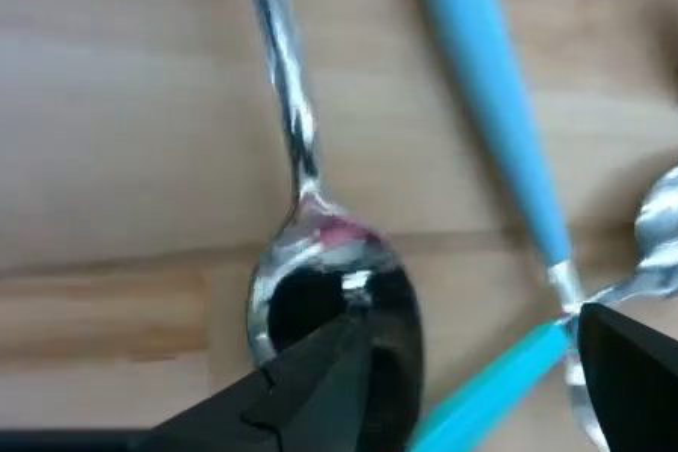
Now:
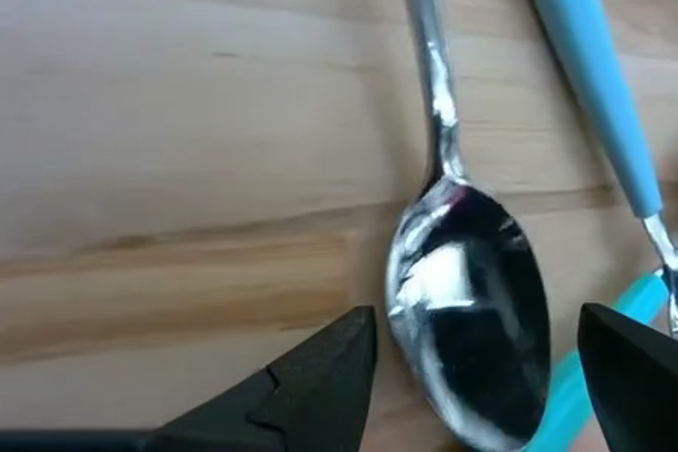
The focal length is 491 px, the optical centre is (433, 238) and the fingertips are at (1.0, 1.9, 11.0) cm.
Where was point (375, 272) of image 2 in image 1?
[238, 312]
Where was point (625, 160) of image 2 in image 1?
[529, 200]
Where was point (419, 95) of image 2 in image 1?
[278, 119]
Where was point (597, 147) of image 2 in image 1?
[503, 189]
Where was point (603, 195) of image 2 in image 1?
[506, 239]
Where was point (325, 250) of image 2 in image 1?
[184, 288]
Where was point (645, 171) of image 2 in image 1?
[552, 213]
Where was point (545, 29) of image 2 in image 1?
[448, 66]
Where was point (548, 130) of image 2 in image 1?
[447, 171]
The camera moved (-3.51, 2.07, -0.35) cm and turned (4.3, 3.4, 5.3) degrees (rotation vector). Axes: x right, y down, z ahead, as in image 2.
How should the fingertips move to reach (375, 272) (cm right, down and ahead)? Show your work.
Same point in image 1: (238, 312)
Lens distortion: small
Corrected for the turn = (238, 312) rotated by (-4.3, -3.4, -5.3) degrees = (210, 373)
Parallax in x = 210 − 375 = -165 px
Pixels from centre = 210 − 433 = -223 px
Depth = (focal length × move right − pixels from centre × move ahead) ÷ parallax = (491 × (-3.51) − (-223) × (-0.35)) ÷ (-165) = (-1723.41 − 78.05) ÷ (-165) = -1801.46 ÷ (-165) = 10.9 cm
Right of the camera = (x − centre x) × depth ÷ focal length = (375 − 433) × 10.9 ÷ 491 = -1.3 cm
Down from the camera = (y − centre y) × depth ÷ focal length = (272 − 238) × 10.9 ÷ 491 = 0.8 cm
From the fingertips = (right, down, depth) − fingertips = (-1.3, 0.8, 10.9) − (1.0, 1.9, 11.0) = (-2.3, -1.1, -0.1) cm
Would the fingertips close on that exact spot? maybe
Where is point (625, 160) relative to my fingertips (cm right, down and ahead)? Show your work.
Same point in image 1: (529, 200)
Lens distortion: small
Corrected for the turn = (529, 200) rotated by (-4.3, -3.4, -5.3) degrees = (497, 230)
Parallax in x = 497 − 625 = -128 px
Pixels from centre = 497 − 433 = 64 px
Depth = (focal length × move right − pixels from centre × move ahead) ÷ parallax = (491 × (-3.51) − 64 × (-0.35)) ÷ (-128) = (-1723.41 − (-22.4)) ÷ (-128) = -1701.01 ÷ (-128) = 13.3 cm
Right of the camera = (x − centre x) × depth ÷ focal length = (625 − 433) × 13.3 ÷ 491 = 5.2 cm
Down from the camera = (y − centre y) × depth ÷ focal length = (160 − 238) × 13.3 ÷ 491 = -2.1 cm
From the fingertips = (right, down, depth) − fingertips = (5.2, -2.1, 13.3) − (1.0, 1.9, 11.0) = (4.2, -4.0, 2.3) cm
Would the fingertips close on that exact spot? no
